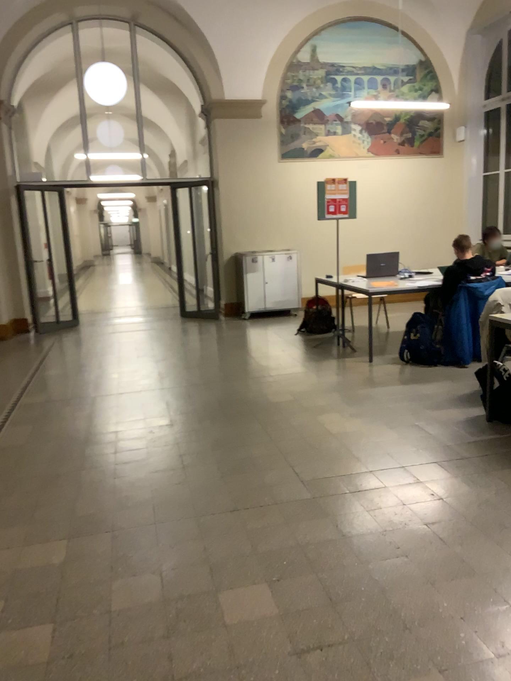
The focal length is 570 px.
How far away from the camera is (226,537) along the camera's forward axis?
2.56 m

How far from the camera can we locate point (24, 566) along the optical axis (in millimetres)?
2426

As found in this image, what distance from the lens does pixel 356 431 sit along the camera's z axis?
378 cm

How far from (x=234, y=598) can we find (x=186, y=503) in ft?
2.70

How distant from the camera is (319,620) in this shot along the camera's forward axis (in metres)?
2.00

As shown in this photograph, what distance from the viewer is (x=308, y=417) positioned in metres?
4.07

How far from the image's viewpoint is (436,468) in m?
3.15

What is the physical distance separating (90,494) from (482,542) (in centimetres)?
194

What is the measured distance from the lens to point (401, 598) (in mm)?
2082

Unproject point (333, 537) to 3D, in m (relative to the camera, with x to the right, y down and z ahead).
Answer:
(0.35, 0.90, 2.51)

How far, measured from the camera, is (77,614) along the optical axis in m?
2.10

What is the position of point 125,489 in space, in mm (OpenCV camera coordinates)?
(-699, 847, 3086)

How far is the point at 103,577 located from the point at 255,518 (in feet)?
2.43

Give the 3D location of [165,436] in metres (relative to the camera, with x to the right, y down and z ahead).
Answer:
(-0.60, 0.70, 3.84)

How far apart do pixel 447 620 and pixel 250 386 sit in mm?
3030

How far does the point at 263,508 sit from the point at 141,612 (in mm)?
870

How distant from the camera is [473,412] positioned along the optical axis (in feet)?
13.1
